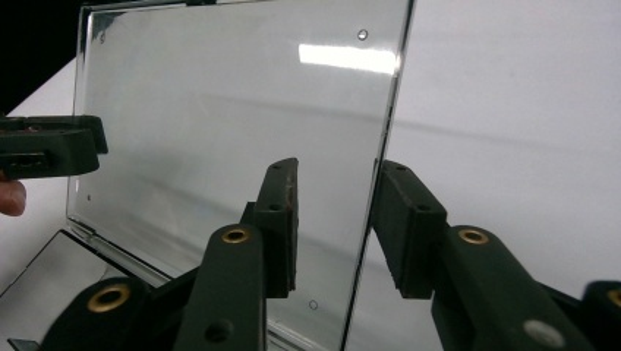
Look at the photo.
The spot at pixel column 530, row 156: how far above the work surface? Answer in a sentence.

Measured up from the work surface, the spot at pixel column 530, row 156 is at 0.0cm.

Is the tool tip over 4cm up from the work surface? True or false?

True.

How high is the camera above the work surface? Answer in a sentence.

The camera is 16.1cm above the work surface.

